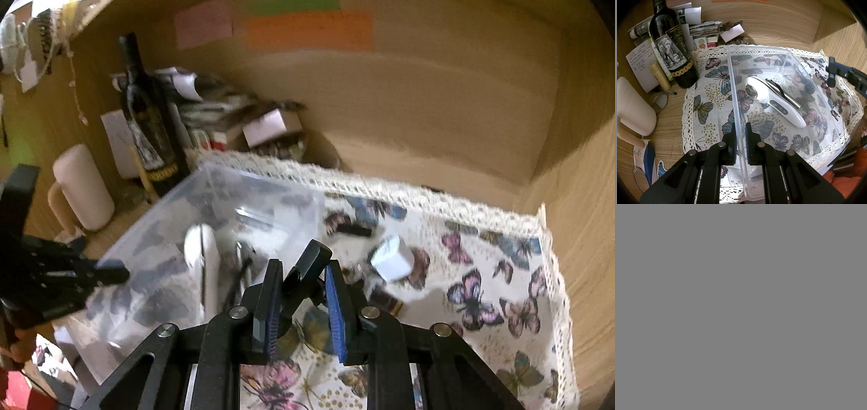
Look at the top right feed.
### What depth would a depth sensor at the camera report for the point at (693, 131)? A rough figure will do.
16 centimeters or so.

### What depth would a depth sensor at the camera report for the wine bottle at (670, 52)? A rough figure will do.
13 centimeters or so.

### What depth would a depth sensor at the camera report for the point at (739, 40)? A rough figure will do.
26 centimeters or so.

